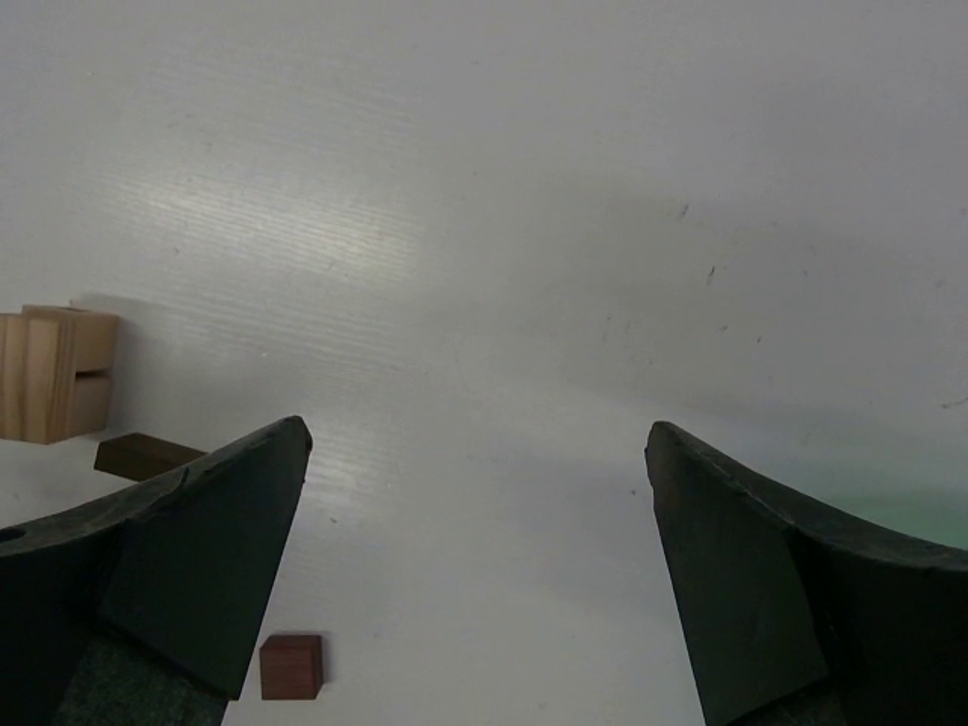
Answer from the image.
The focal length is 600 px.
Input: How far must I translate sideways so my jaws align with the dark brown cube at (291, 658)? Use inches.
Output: Left 4.1in.
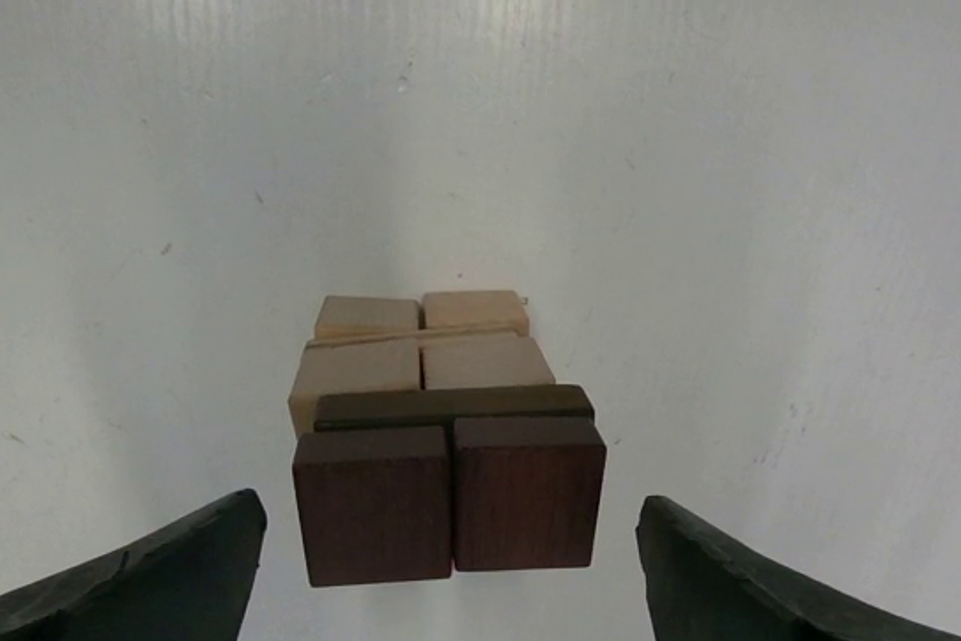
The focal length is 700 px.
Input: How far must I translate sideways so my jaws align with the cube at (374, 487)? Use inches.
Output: Left 0.5in.
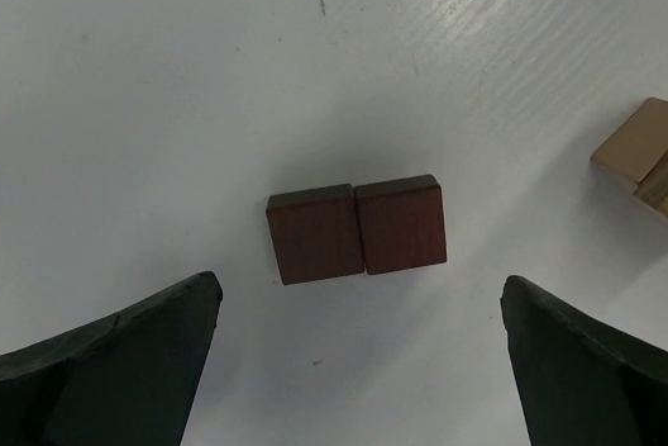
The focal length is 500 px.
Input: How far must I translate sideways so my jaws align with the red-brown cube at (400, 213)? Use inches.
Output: Right 0.5in.
